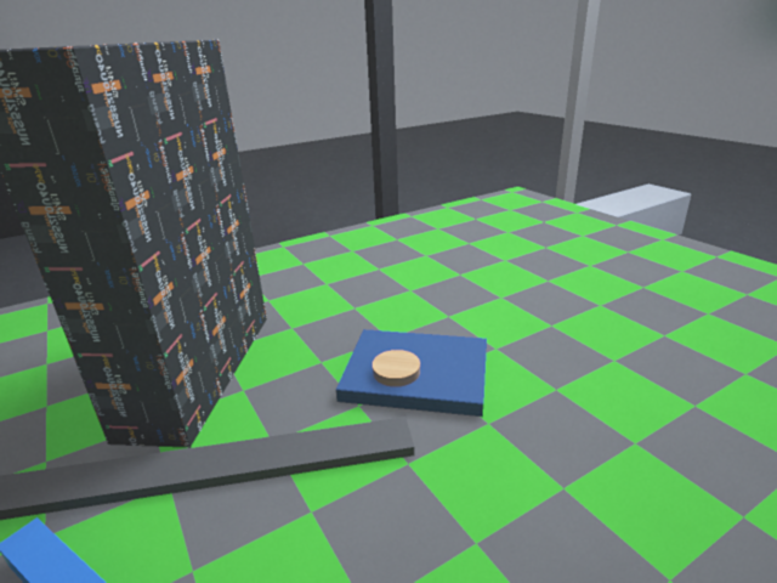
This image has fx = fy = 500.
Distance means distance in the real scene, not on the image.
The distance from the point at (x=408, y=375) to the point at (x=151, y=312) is 154 mm.
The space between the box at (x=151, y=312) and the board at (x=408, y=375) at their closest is 78 mm.
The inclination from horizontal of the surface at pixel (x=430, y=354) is 0 deg.
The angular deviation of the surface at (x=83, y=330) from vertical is 0 deg.
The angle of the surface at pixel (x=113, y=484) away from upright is 90 deg.
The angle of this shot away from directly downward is 63 deg.
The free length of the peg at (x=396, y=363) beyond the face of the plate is 7 mm.
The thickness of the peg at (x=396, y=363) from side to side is 31 mm.
